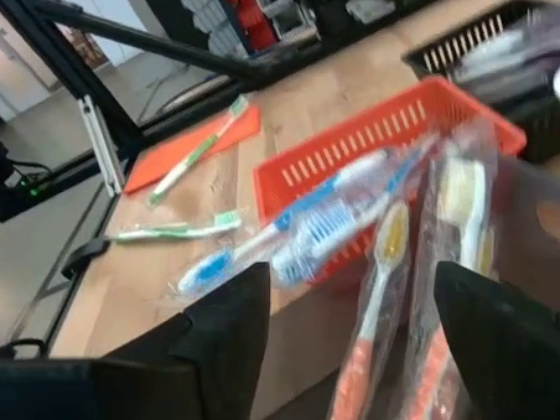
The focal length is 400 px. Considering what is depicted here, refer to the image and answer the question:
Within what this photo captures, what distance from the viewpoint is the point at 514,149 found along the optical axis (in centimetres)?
19.2

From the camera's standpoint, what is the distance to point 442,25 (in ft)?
1.546

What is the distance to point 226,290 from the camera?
87mm

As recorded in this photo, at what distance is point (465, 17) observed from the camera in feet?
1.511

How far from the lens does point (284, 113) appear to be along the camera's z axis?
0.500m

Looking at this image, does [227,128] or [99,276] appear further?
[227,128]

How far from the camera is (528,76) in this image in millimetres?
264

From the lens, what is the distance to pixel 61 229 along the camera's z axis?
2888 mm

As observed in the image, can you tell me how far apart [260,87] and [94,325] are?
39.1cm

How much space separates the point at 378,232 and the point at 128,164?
53.2cm

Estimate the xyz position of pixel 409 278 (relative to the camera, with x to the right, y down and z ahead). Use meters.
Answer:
(0.058, 0.031, 0.175)

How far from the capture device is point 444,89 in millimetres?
266

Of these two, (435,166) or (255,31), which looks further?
(255,31)

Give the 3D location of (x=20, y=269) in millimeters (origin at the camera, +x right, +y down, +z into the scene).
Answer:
(-1668, 384, 2709)

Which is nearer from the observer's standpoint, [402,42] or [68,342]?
[68,342]

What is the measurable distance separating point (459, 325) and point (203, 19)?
270.4 cm

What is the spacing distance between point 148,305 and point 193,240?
0.231ft

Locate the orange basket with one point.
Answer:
(341,170)
